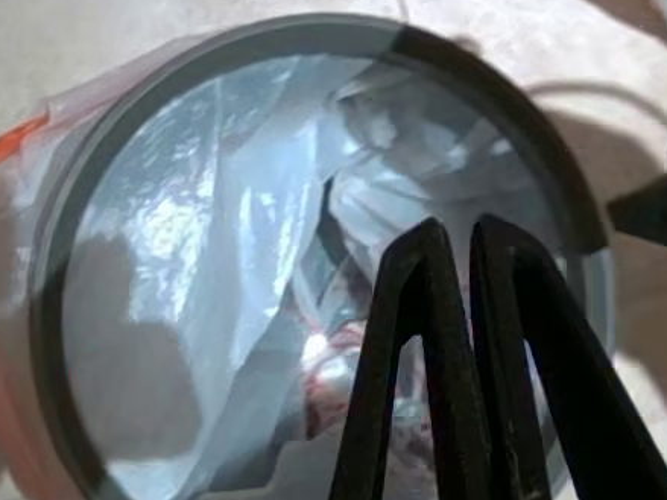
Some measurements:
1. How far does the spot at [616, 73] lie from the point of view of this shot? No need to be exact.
roughly 30 inches
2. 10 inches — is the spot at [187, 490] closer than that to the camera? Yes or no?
no
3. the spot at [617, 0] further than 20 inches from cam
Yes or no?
yes
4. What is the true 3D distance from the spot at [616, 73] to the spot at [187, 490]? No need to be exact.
roughly 19 inches
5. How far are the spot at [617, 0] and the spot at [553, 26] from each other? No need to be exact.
roughly 2 inches
